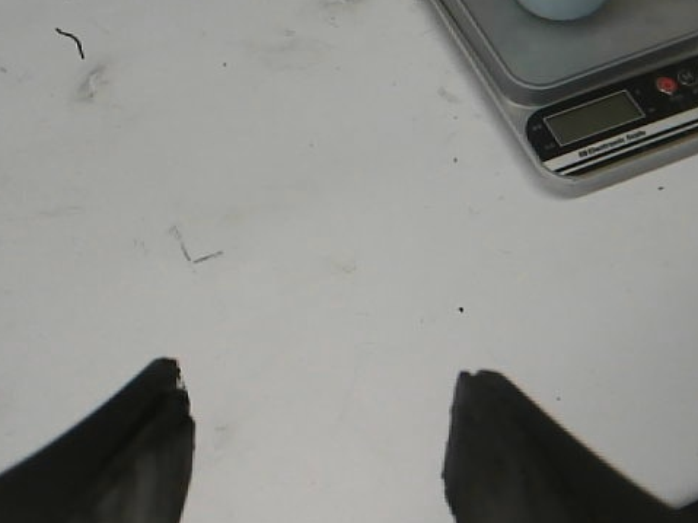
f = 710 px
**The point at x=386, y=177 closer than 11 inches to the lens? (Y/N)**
N

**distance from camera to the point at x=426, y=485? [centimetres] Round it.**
It's 34 centimetres away.

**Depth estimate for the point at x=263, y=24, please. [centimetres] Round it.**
Approximately 48 centimetres.

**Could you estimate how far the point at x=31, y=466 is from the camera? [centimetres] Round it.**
The camera is 8 centimetres from the point at x=31, y=466.

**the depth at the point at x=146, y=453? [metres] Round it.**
Roughly 0.10 metres from the viewpoint.

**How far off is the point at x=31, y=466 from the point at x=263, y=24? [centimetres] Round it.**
Straight line: 44 centimetres.

